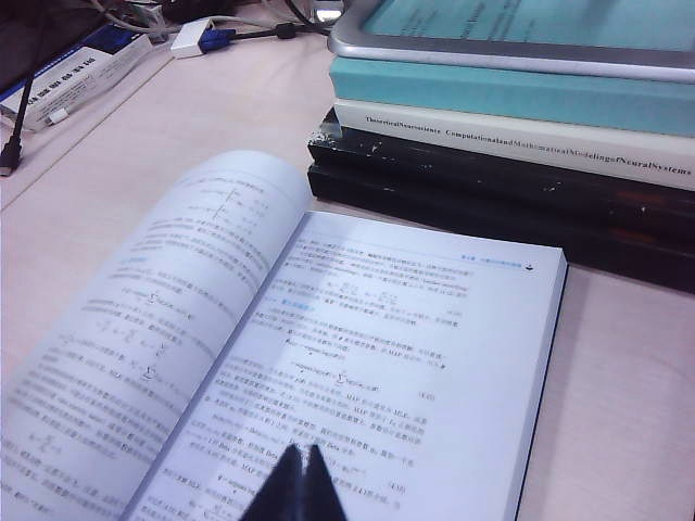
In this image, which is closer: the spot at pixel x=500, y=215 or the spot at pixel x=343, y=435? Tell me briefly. It's the spot at pixel x=343, y=435.
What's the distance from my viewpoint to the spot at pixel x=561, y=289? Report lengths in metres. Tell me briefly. Estimated at 0.301 metres.
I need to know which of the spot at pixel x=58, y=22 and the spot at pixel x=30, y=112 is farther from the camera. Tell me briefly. Looks like the spot at pixel x=58, y=22.
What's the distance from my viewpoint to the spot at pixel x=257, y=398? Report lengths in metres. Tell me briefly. The depth is 0.291 metres.
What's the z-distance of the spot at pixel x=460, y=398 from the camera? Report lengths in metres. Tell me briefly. It's roughly 0.267 metres from the lens.
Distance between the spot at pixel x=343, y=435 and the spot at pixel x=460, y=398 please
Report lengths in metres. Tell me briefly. roughly 0.066 metres
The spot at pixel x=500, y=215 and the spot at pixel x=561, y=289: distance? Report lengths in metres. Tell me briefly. 0.060 metres or so.
